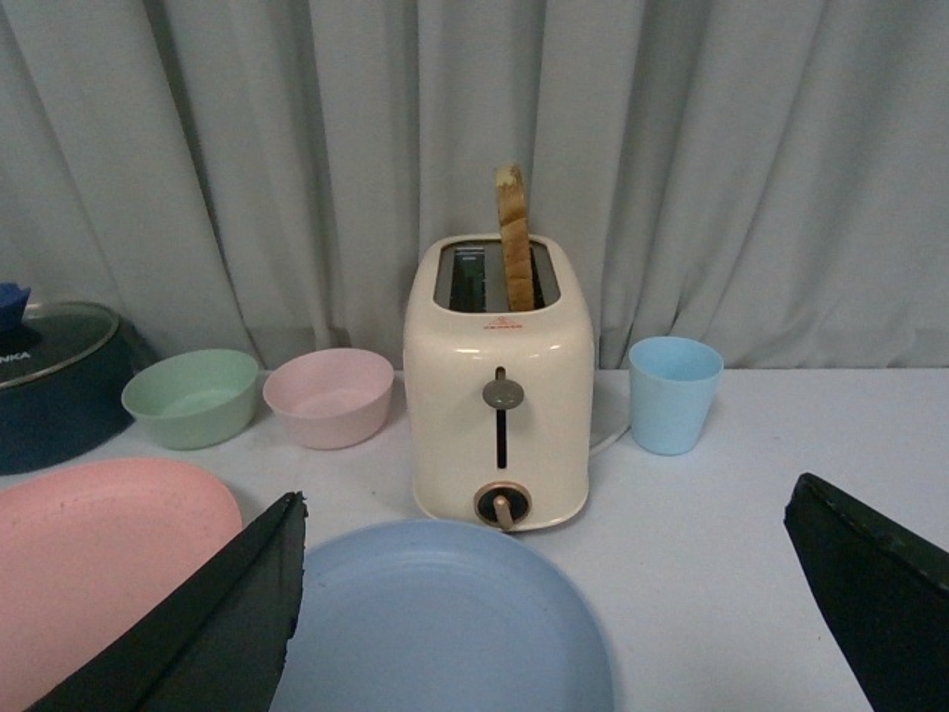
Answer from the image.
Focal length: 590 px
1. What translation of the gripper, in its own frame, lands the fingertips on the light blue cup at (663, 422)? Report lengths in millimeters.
Right: 146 mm, down: 216 mm, forward: 321 mm.
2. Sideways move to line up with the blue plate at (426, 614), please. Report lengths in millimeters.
Left: 39 mm.
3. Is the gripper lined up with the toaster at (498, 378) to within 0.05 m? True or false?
False.
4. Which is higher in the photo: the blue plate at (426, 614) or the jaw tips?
The jaw tips.
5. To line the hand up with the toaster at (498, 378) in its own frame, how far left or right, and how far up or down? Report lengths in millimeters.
Right: 5 mm, down: 113 mm.
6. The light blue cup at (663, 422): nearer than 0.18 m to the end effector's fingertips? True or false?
False.
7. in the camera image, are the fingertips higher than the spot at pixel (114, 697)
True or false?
True.
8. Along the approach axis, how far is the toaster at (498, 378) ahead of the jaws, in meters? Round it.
0.22 m.
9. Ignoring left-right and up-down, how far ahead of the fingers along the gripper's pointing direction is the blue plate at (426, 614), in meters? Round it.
0.17 m.
